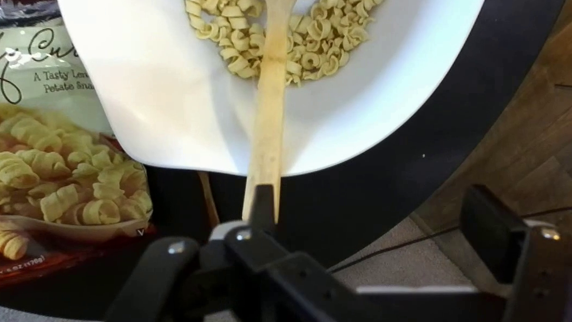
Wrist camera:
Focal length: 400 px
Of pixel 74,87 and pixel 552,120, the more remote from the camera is pixel 552,120.
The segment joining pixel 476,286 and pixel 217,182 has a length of 1208 millimeters.
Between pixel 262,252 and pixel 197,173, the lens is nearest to pixel 262,252.
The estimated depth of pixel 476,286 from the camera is 1340 millimeters.
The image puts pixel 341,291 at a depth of 86 millimeters.
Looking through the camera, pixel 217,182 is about 473 millimeters away.
